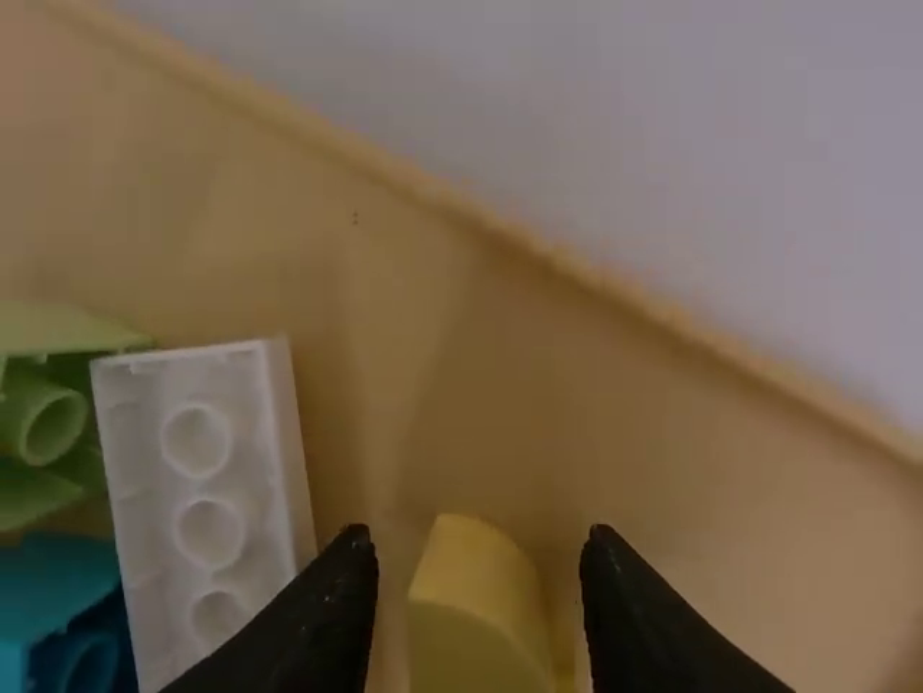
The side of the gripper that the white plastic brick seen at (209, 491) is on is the left.
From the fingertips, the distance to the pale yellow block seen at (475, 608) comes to 2 cm.
